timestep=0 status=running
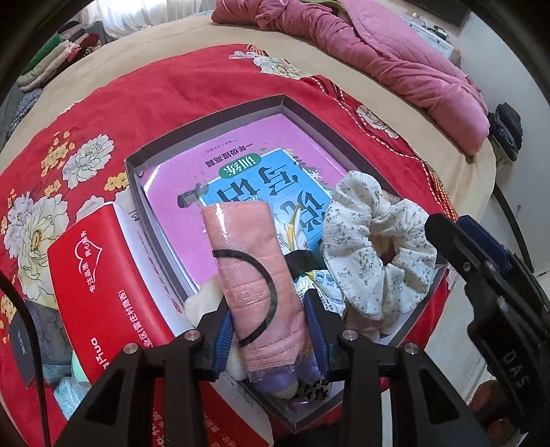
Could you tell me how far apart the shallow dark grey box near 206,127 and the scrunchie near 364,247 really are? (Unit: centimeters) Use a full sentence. The scrunchie near 364,247 lies at a distance from the shallow dark grey box near 206,127 of about 21.6 cm.
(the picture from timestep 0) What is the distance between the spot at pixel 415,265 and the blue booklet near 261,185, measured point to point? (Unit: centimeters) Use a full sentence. In the real scene, the spot at pixel 415,265 and the blue booklet near 261,185 are separated by 16.1 cm, point to point.
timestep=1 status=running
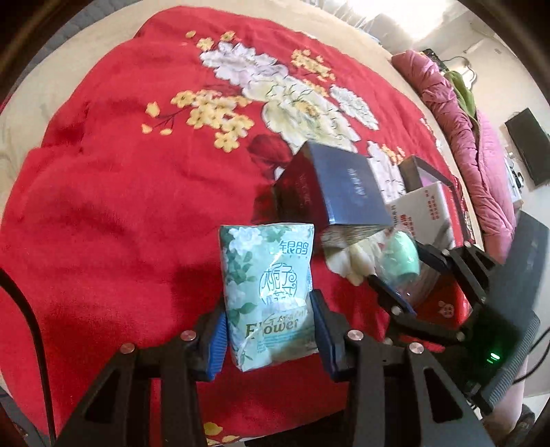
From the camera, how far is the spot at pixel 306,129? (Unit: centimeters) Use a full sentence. The depth at the spot at pixel 306,129 is 22.9 cm.
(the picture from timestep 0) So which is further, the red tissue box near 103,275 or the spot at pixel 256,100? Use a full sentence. When the red tissue box near 103,275 and the spot at pixel 256,100 are compared by camera distance, the farther is the spot at pixel 256,100.
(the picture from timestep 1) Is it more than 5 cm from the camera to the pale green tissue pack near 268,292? yes
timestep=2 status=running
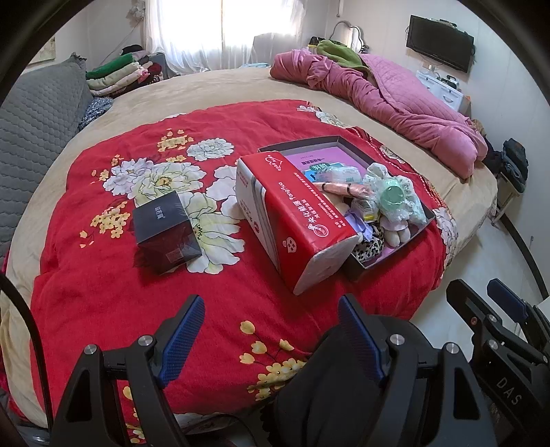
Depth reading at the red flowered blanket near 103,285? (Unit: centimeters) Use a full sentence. The range from the camera to the red flowered blanket near 103,285 is 22.9 cm.
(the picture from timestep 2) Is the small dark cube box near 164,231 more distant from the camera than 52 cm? no
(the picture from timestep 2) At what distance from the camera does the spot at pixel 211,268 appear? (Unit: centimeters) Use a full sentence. In camera coordinates, the spot at pixel 211,268 has a depth of 27.3 cm.
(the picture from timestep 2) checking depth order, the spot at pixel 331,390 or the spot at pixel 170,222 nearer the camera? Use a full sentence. Between the spot at pixel 170,222 and the spot at pixel 331,390, the nearer to the camera turns out to be the spot at pixel 331,390.
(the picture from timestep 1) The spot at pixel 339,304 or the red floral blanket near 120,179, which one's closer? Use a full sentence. Depth-wise, of the red floral blanket near 120,179 and the spot at pixel 339,304, the nearer is the red floral blanket near 120,179.
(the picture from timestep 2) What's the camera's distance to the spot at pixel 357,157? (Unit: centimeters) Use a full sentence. The camera sees the spot at pixel 357,157 at a depth of 43.6 cm.
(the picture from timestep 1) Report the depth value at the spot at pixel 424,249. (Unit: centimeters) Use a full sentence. From where the picture was taken, the spot at pixel 424,249 is about 16.5 cm away.
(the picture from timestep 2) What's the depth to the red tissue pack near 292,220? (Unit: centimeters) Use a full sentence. The range from the camera to the red tissue pack near 292,220 is 21.2 cm.
